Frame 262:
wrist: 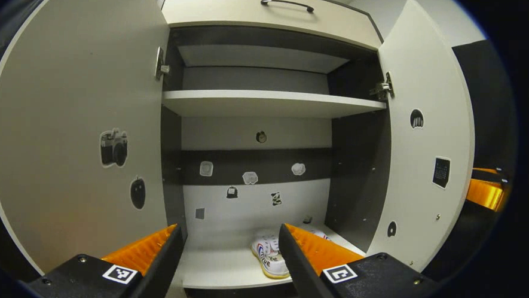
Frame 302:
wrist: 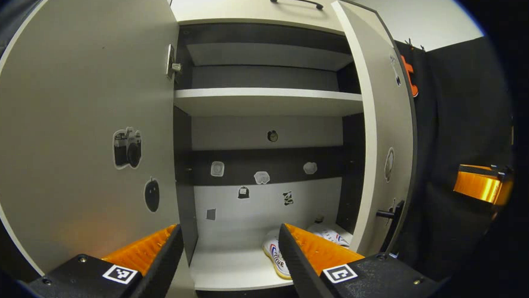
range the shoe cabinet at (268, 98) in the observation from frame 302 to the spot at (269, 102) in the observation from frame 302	3.8 cm.
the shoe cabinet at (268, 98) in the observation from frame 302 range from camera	34.1 cm.
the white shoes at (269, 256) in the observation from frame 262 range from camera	41.9 cm.
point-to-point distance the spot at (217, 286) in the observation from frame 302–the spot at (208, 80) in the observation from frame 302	63.7 cm.
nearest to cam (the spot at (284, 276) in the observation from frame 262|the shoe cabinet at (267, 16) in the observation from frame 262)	The shoe cabinet at (267, 16) in the observation from frame 262.
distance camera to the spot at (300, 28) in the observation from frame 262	30.4 cm.
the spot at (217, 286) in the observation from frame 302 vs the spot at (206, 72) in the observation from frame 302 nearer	The spot at (217, 286) in the observation from frame 302.
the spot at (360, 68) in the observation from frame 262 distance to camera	46.8 cm.
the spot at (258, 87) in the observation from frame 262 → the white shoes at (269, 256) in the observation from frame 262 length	54.9 cm.
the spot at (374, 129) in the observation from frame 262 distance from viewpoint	45.6 cm.
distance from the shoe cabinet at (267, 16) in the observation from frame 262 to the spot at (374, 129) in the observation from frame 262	40.3 cm.
